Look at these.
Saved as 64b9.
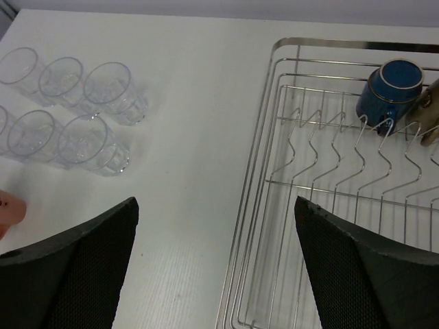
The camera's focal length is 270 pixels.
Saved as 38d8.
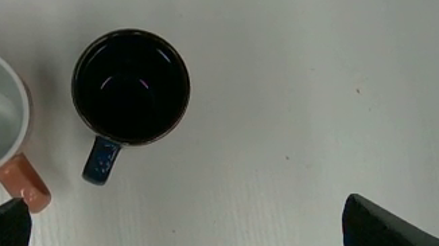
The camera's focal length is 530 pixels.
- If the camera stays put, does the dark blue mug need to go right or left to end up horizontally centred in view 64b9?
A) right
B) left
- B
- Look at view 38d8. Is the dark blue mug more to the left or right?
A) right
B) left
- B
